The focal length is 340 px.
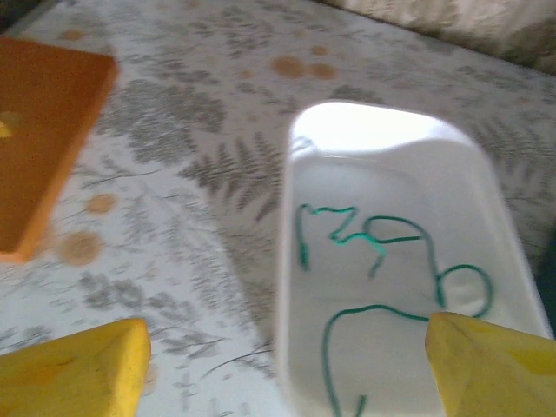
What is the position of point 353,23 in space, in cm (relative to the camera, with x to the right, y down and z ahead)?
(9.8, -25.3, 45.7)

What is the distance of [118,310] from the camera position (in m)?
0.230

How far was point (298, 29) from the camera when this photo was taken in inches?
16.92

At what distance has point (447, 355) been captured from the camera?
0.271 feet

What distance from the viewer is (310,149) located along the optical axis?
306 mm

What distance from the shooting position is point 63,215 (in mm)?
258

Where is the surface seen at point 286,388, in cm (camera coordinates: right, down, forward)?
(0.3, 8.9, 16.7)

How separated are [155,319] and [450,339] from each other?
20.1cm

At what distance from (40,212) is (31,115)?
0.095 meters

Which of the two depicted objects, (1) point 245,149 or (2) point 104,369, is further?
(1) point 245,149

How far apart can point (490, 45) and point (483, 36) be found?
17mm

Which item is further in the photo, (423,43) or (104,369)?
(423,43)

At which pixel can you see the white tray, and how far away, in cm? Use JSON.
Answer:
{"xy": [365, 117], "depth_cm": 28.4}

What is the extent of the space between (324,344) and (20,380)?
0.197 metres

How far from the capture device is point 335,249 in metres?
0.275

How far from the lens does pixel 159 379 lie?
0.213 m

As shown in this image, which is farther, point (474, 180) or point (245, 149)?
point (245, 149)

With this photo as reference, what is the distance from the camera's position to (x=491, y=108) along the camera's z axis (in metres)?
0.408
